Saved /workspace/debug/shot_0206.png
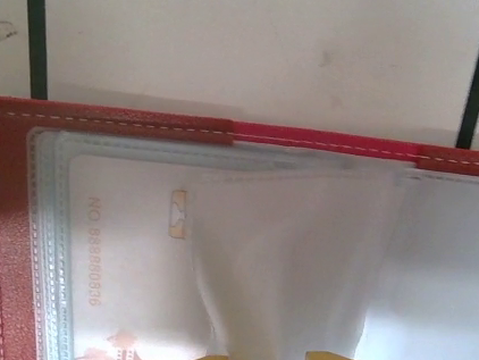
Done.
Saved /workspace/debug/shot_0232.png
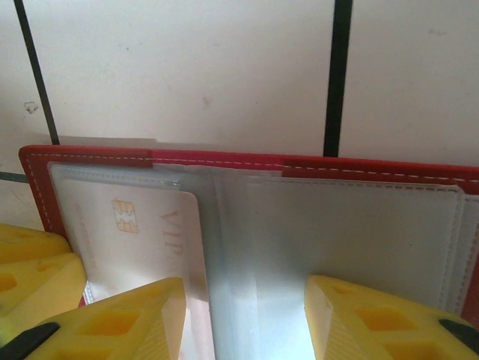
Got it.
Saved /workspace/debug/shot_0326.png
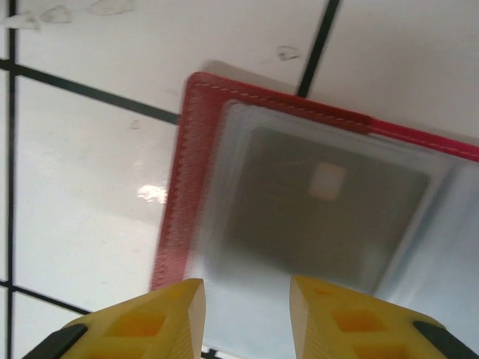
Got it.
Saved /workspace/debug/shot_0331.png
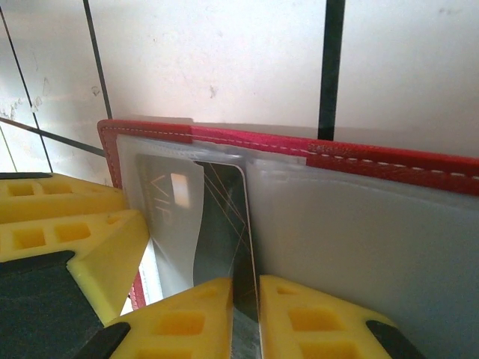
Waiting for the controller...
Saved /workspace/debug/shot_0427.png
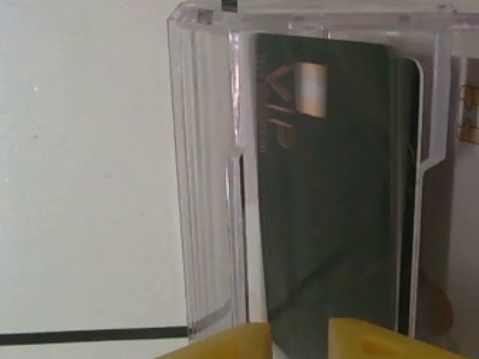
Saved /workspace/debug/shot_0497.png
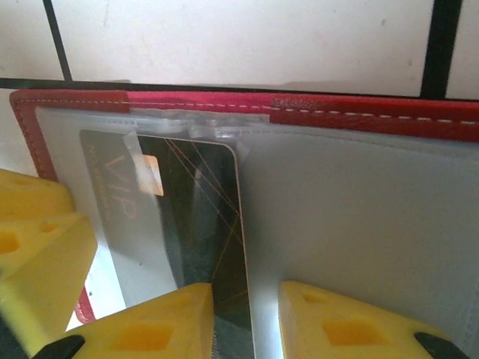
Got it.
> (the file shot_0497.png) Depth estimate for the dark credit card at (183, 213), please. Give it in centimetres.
9.4
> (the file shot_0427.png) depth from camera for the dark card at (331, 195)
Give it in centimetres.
11.3
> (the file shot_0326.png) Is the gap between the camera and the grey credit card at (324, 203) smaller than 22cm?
Yes.
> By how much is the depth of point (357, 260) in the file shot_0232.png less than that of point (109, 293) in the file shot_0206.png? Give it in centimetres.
2.3
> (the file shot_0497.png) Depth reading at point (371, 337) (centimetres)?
6.8
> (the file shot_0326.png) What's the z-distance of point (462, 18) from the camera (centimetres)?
8.2
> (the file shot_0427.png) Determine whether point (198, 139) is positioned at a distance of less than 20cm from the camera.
Yes.
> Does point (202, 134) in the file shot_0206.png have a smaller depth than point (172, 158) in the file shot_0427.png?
Yes.
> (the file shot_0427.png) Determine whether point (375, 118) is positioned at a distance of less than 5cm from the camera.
No.
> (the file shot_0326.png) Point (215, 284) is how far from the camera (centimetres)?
11.3
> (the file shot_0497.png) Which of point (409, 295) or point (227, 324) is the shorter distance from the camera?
point (409, 295)
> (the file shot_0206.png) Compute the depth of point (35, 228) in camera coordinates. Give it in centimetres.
10.6
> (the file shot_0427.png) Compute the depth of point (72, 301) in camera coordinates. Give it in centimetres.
16.7
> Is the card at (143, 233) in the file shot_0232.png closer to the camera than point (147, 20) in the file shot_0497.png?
No.
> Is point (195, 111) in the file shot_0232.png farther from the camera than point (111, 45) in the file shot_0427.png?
No.
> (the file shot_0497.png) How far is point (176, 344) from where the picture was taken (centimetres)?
6.2
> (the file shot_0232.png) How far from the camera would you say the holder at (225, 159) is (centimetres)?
8.6
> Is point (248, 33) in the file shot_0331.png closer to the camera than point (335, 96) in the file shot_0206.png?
Yes.
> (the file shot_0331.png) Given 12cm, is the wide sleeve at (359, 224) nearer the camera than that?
Yes.
